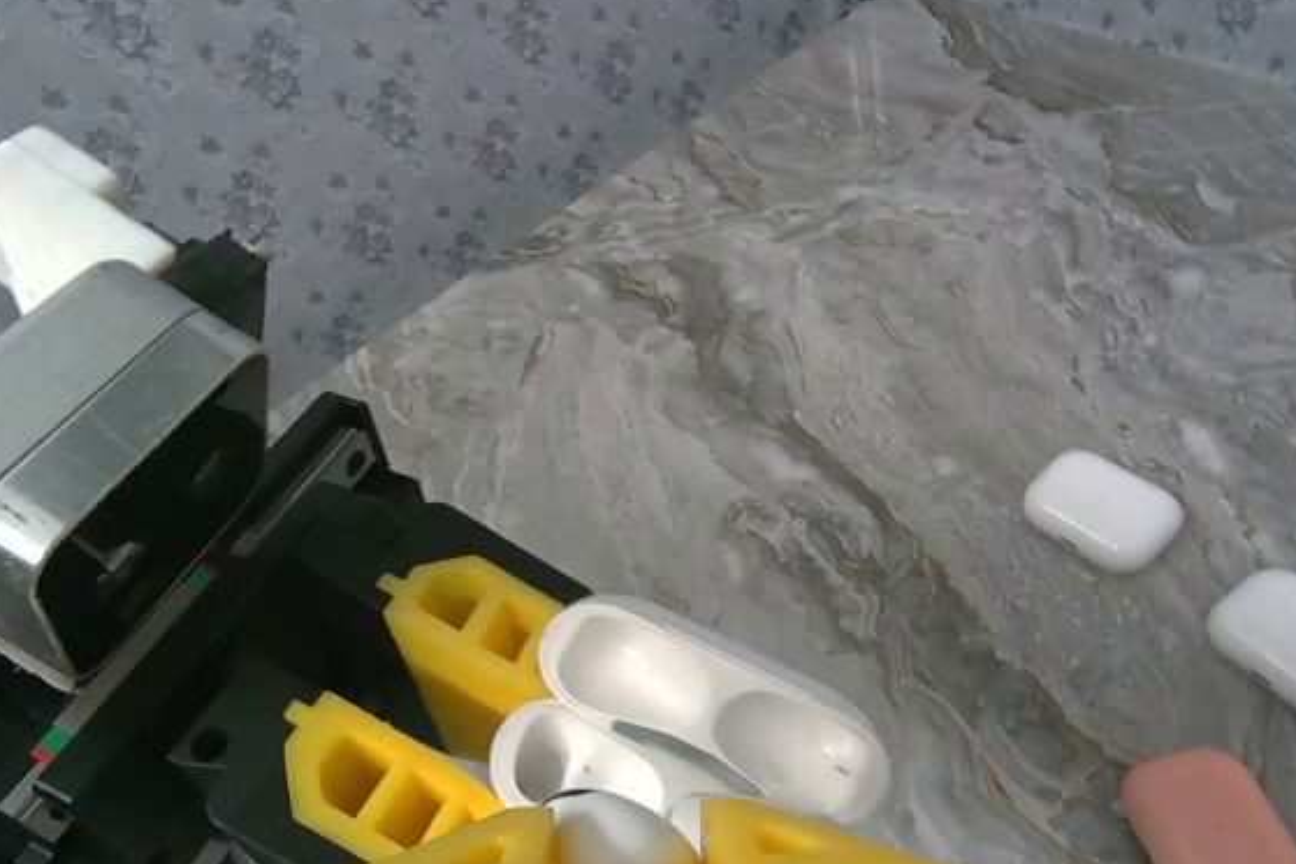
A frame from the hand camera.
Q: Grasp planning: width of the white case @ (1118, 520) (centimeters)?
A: 4.2 centimeters
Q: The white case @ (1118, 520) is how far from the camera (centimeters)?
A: 38.7 centimeters
